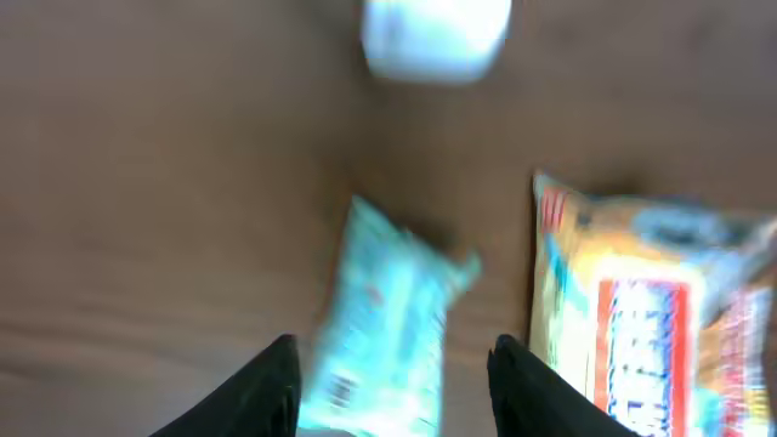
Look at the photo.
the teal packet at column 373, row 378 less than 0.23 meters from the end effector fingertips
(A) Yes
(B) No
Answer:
(A)
